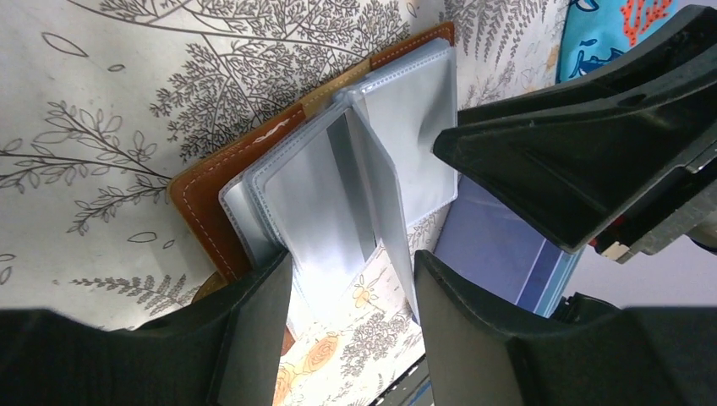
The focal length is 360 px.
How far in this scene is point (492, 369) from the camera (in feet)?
0.21

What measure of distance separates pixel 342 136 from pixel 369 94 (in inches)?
0.83

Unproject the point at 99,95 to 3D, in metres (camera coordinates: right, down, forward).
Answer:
(-0.070, -0.030, 0.097)

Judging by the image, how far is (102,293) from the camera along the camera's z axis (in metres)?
0.12

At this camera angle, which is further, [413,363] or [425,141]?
[413,363]

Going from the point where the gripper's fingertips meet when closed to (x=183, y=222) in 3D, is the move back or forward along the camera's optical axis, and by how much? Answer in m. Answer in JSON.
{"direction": "back", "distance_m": 0.020}

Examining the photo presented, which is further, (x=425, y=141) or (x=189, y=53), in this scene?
(x=425, y=141)

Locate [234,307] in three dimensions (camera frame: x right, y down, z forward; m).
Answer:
(-0.029, 0.023, 0.085)

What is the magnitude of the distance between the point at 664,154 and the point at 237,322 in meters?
0.16

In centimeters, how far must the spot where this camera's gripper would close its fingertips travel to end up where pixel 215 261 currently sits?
5.4

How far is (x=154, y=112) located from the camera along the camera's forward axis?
108 mm

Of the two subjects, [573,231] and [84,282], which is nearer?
[84,282]

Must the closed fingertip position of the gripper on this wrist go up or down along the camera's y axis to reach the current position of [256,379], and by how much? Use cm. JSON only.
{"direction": "down", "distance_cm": 2.6}

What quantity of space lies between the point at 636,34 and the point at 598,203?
22.9cm

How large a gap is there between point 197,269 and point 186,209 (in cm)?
3.2

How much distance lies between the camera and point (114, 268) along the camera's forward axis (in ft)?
0.39

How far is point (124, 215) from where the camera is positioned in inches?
4.46

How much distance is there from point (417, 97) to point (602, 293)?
78.9cm

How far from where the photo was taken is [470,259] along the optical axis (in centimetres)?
26.6

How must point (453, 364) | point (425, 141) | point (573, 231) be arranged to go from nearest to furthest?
point (453, 364), point (573, 231), point (425, 141)

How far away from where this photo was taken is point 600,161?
0.15 metres

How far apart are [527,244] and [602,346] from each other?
21.2 cm

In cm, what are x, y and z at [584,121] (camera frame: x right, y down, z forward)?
(8.9, -3.4, 14.2)

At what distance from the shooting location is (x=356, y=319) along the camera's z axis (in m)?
0.24

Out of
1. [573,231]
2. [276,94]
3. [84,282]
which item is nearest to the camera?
[84,282]

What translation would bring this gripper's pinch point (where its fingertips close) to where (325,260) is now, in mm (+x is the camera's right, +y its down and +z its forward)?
(-13, 5, 16)

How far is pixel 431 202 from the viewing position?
21.8cm
